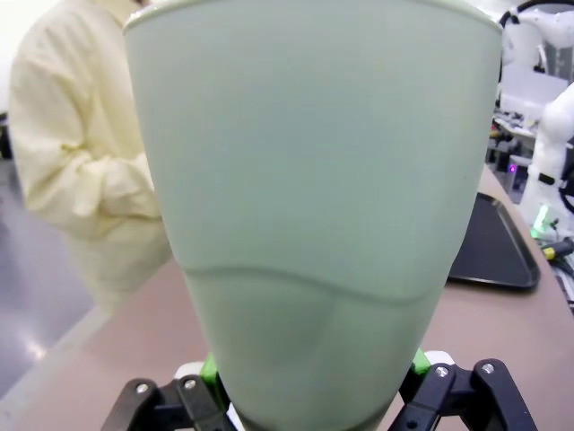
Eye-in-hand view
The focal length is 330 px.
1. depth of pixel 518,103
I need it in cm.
193.8
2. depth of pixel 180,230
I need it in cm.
6.7
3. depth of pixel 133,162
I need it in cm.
52.0
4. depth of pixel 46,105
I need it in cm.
40.1
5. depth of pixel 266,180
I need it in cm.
5.5
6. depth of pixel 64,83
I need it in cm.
40.7
